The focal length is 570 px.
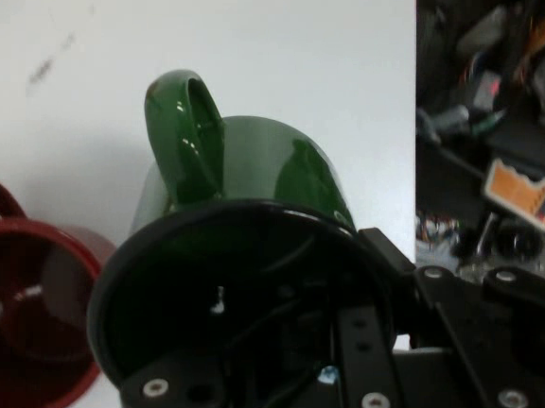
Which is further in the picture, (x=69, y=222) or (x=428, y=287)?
(x=69, y=222)

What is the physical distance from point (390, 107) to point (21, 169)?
22.7 centimetres

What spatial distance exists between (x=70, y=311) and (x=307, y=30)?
0.221 m

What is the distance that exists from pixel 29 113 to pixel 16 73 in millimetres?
24

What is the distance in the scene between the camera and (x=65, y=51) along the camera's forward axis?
33.6cm

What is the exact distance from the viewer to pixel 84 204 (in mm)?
339

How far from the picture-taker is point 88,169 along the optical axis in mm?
340

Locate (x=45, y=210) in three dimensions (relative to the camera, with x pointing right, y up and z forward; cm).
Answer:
(-13.3, -0.4, 33.7)

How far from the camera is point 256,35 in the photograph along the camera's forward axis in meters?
0.349

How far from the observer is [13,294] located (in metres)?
0.321

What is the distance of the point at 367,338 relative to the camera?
0.381ft

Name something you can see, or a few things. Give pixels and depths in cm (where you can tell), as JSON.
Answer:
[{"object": "green mug", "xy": [249, 172]}, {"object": "red mug", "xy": [22, 299], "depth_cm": 32.3}]

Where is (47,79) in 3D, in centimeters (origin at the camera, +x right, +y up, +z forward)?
(-13.1, 7.3, 33.6)

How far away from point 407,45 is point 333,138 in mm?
78

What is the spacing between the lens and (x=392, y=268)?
0.519 feet

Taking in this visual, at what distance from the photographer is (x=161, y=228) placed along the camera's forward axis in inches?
5.47

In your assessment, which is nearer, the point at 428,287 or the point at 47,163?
the point at 428,287

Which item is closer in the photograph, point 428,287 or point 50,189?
point 428,287
